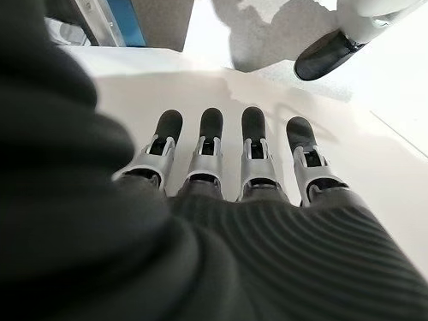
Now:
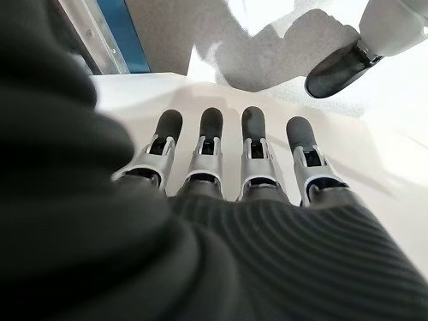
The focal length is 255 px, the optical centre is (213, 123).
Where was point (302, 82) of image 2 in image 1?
[291, 64]
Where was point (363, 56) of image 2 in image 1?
[348, 42]
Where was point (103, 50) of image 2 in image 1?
[101, 23]
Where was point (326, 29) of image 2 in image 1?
[314, 14]
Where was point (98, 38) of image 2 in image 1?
[96, 10]
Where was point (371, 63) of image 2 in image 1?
[356, 48]
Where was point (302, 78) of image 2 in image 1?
[292, 60]
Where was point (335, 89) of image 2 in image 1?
[321, 72]
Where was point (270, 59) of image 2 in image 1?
[263, 40]
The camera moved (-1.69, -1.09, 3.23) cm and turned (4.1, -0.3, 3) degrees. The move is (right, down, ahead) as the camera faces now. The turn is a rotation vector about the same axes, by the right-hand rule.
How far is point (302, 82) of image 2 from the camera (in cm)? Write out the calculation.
In image 1: (291, 64)
Lens distortion: small
Corrected for the turn = (291, 64) rotated by (-4.1, 0.3, -3) degrees = (289, 79)
Parallax in x = 289 - 302 = -13 px
Pixels from centre = 289 - 213 = 76 px
Depth = (focal length · move right - pixels from centre · move ahead) / parallax = (255 · (-1.69) - 76 · 3.23) / (-13) = (-430.95 - 245.48) / (-13) = -676.43 / (-13) = 52.0 cm
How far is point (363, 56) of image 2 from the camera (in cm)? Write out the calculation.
In image 1: (348, 42)
Lens distortion: small
Corrected for the turn = (348, 42) rotated by (-4.1, 0.3, -3) degrees = (343, 55)
Parallax in x = 343 - 363 = -20 px
Pixels from centre = 343 - 213 = 130 px
Depth = (focal length · move right - pixels from centre · move ahead) / parallax = (255 · (-1.69) - 130 · 3.23) / (-20) = (-430.95 - 419.9) / (-20) = -850.85 / (-20) = 42.5 cm
